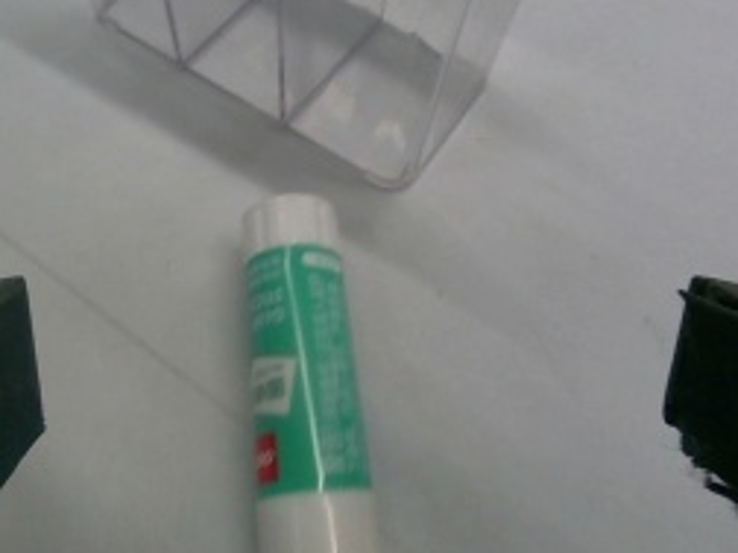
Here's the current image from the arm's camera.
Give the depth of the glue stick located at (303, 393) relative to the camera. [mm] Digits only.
138
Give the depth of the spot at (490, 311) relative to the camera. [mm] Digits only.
178
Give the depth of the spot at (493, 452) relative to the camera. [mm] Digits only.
162
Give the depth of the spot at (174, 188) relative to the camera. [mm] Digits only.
183
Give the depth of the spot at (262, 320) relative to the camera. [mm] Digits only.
147
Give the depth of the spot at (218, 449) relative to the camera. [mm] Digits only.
154
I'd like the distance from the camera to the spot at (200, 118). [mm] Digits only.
194
